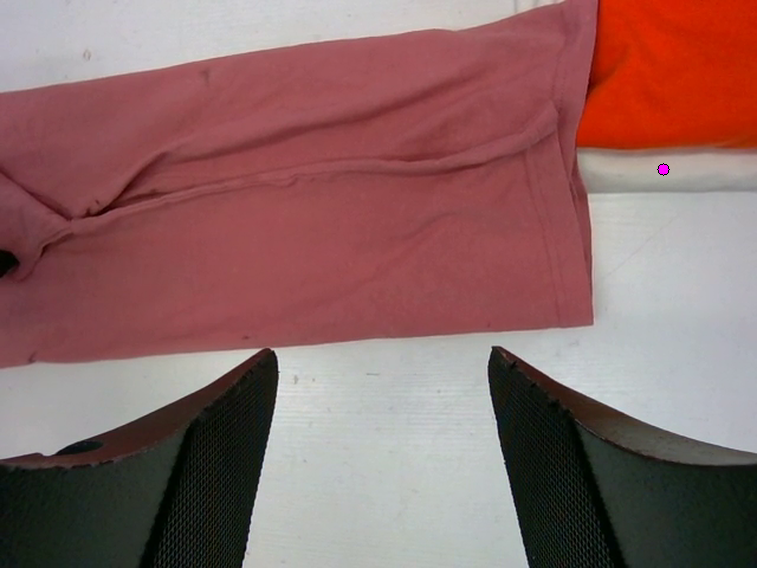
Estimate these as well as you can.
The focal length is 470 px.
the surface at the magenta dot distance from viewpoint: 29.3cm
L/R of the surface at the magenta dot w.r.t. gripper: right
